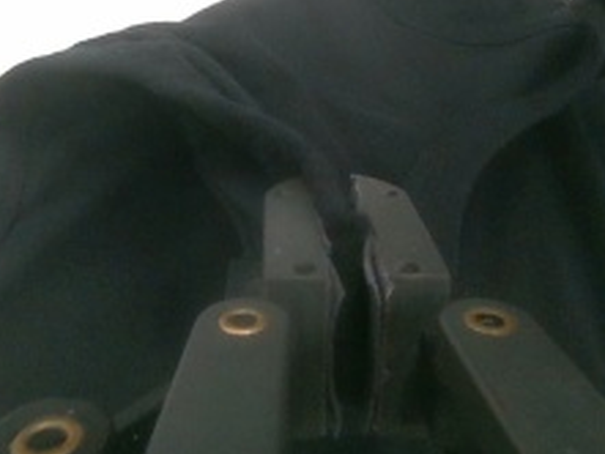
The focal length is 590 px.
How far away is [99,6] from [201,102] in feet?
0.398

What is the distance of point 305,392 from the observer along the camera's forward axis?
8.4 cm

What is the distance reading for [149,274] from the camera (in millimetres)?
173

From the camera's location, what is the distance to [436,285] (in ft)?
0.265

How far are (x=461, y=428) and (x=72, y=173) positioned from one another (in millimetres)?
132

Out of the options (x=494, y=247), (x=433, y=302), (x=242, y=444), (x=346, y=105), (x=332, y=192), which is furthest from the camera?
(x=494, y=247)

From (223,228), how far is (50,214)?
5.0cm

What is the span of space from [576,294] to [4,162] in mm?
207

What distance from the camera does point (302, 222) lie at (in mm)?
95

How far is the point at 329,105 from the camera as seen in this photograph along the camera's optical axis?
19.5cm

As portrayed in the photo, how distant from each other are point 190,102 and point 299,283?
7.4cm

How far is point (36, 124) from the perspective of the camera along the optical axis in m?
0.158

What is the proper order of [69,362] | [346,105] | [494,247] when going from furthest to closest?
[494,247], [346,105], [69,362]

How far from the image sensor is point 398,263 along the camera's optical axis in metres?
0.083

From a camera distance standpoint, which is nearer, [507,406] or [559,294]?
[507,406]

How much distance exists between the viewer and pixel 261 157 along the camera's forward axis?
127 mm

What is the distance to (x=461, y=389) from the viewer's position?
0.067 metres

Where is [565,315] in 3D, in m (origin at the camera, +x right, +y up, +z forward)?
(0.098, -0.033, 0.228)

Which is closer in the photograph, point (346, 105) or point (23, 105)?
point (23, 105)

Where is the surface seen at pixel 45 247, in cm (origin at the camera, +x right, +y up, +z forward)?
(-7.1, -0.6, 16.0)

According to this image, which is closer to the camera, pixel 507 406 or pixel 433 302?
pixel 507 406

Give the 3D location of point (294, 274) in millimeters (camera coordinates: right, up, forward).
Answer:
(-1, -6, 82)

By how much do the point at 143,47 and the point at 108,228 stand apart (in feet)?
0.172
